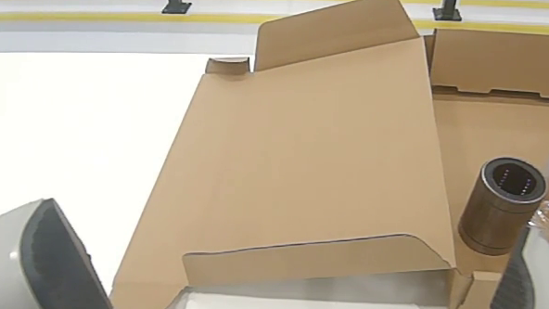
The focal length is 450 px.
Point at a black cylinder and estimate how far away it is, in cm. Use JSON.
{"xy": [509, 187], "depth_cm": 35.7}
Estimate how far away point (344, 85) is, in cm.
47.1
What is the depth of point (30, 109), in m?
0.532
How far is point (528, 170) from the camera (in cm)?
34.6
